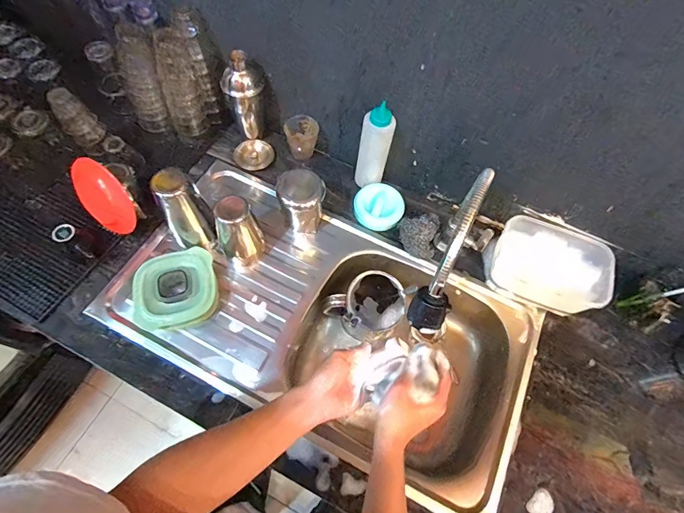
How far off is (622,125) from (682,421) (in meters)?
0.53

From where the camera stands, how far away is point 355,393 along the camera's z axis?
518mm

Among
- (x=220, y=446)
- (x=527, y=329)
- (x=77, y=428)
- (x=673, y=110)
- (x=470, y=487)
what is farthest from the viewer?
(x=77, y=428)

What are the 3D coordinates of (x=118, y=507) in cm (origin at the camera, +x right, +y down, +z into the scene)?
(-19.9, 22.3, 32.9)

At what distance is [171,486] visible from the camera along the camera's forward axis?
0.38 metres

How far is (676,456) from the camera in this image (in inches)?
24.72

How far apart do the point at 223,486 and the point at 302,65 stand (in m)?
0.71

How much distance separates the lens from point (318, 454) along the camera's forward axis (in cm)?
57.6

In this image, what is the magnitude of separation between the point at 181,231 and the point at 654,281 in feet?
2.88

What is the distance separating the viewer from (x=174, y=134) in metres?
0.83

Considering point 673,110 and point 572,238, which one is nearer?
point 673,110

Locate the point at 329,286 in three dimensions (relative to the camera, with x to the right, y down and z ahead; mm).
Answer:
(-25, 60, 745)

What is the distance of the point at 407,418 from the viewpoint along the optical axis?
47.0 centimetres

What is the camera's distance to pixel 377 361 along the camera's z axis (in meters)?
0.53

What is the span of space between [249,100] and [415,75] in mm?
362

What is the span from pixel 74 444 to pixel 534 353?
152.2 centimetres

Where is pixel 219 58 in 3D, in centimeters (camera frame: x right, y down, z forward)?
(-25.5, -41.2, 77.2)

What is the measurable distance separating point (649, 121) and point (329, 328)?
0.63m

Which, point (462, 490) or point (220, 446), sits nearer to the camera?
point (220, 446)

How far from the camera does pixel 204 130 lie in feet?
2.79

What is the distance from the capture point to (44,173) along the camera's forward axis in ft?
2.50

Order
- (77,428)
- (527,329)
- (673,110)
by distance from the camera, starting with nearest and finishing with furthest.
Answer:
(673,110) → (527,329) → (77,428)
